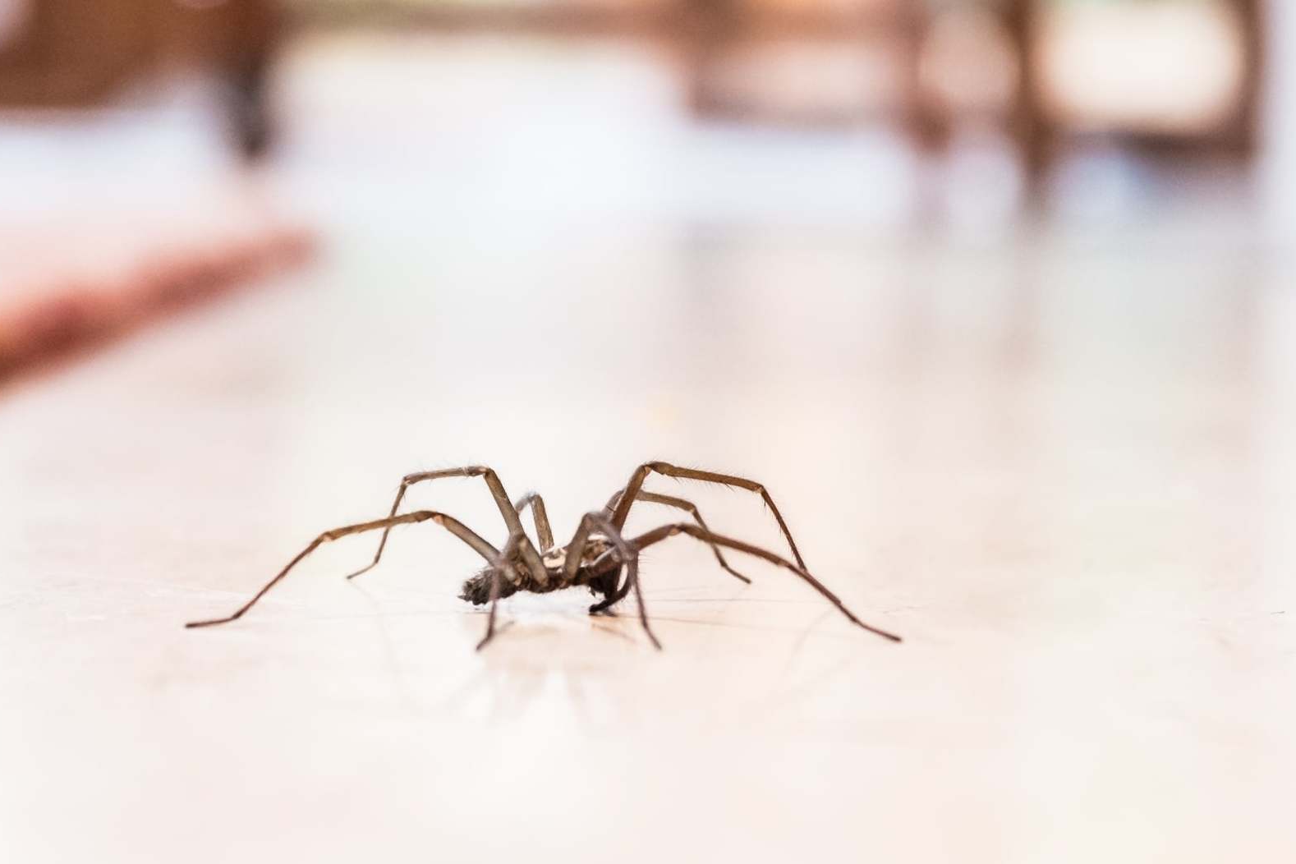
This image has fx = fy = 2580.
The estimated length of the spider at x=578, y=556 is 60 mm.
